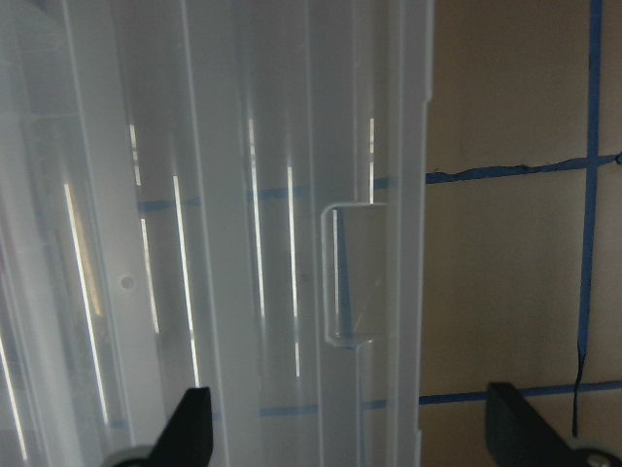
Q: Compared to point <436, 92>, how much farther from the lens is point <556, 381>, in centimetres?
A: 6.9
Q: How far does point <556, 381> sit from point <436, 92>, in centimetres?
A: 32.6
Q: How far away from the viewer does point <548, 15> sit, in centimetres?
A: 38.5
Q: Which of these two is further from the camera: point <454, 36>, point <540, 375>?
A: point <540, 375>
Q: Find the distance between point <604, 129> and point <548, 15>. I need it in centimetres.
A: 11.5
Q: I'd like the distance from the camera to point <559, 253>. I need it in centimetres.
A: 43.9
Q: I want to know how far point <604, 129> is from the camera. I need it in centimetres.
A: 40.9
